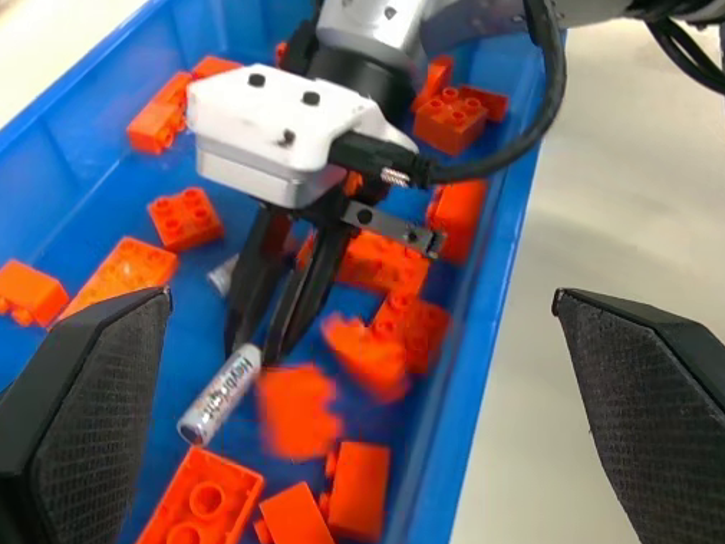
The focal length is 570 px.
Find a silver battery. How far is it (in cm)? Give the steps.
Pixel: (237, 373)
Edge pixels: (187, 441), (258, 347)
Apparent span = √((258 - 187)² + (441 - 347)²) = 118 px
True span ≈ 4.6 cm
Depth = focal length · true span / apparent span = 570 · 4.6 / 118 = 22.2 cm
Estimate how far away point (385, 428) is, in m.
0.22
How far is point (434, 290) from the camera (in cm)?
25.6
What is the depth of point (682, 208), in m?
0.30
